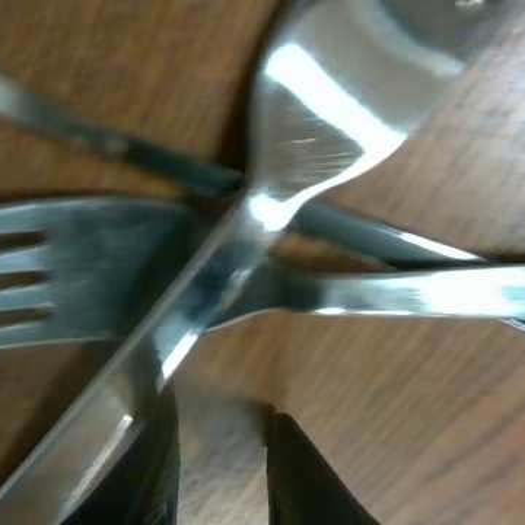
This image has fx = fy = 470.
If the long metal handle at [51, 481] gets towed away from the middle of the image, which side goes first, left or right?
left
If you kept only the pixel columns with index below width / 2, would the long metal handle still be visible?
yes
